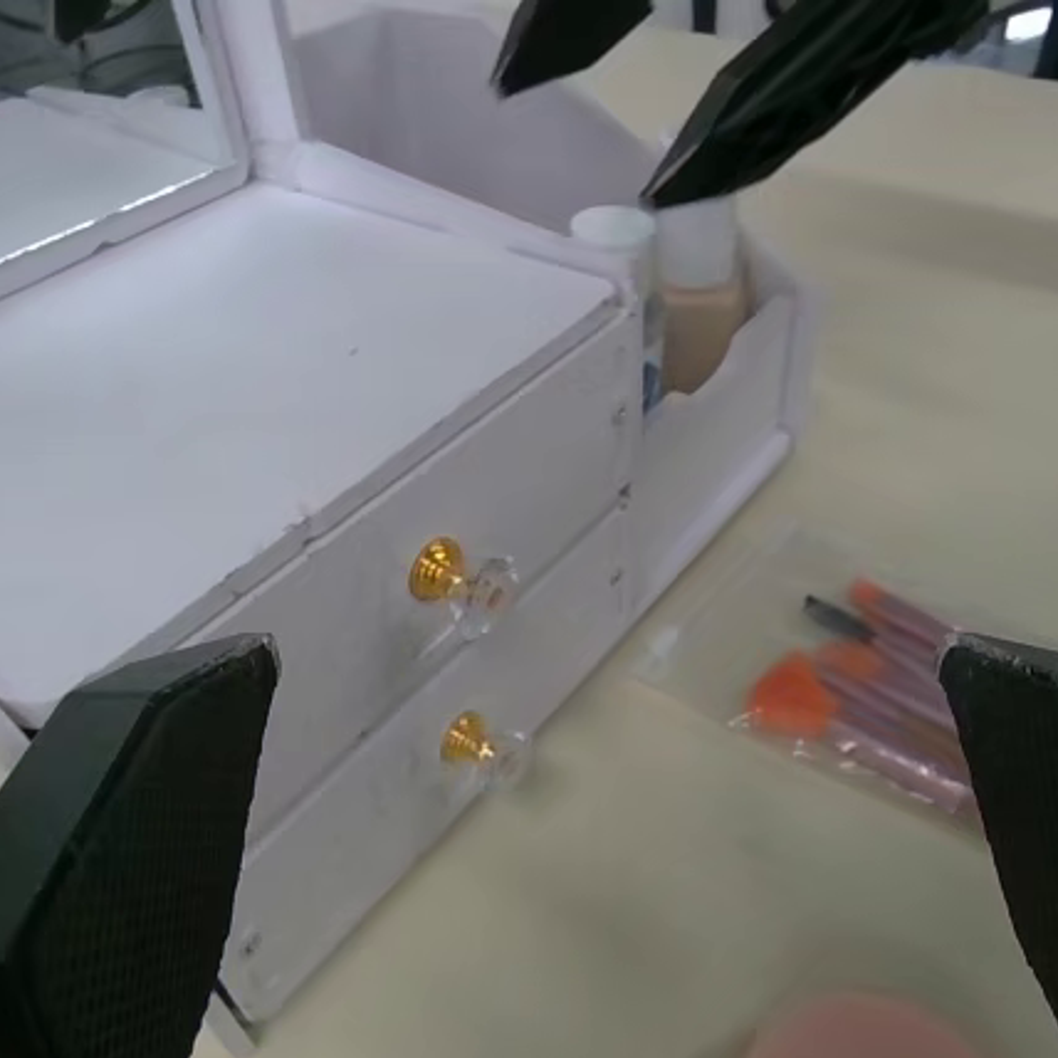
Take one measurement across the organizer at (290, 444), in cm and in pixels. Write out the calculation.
Actual size ≈ 17.0 cm
Edge pixels: (97, 255), (558, 706)
Size in the image = √((558 − 97)² + (706 − 255)²) = 645 px
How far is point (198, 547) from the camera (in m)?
0.165
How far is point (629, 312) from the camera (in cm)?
22.6
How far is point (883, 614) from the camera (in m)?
0.303
